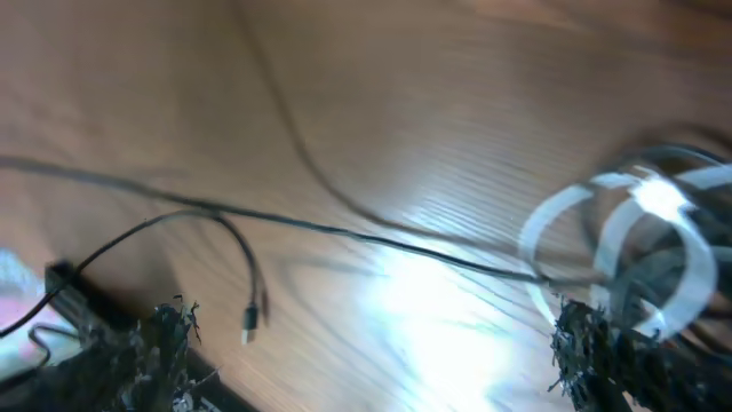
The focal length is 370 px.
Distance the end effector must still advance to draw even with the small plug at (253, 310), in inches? 7.7
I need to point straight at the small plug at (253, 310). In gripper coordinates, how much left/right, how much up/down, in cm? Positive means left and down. (10.2, 15.9)
